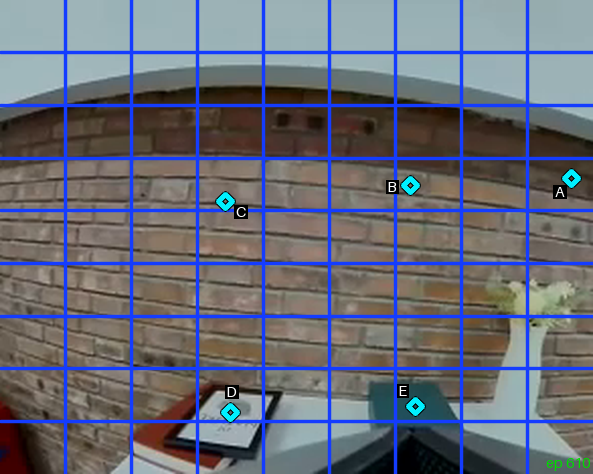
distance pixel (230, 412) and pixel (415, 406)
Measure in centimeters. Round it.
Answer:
35 centimetres
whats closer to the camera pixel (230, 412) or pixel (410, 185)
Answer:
pixel (230, 412)
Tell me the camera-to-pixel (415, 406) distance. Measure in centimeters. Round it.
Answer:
49 centimetres
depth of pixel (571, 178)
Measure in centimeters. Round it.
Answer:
55 centimetres
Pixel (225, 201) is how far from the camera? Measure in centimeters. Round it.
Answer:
74 centimetres
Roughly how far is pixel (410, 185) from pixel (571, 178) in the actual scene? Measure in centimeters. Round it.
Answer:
42 centimetres
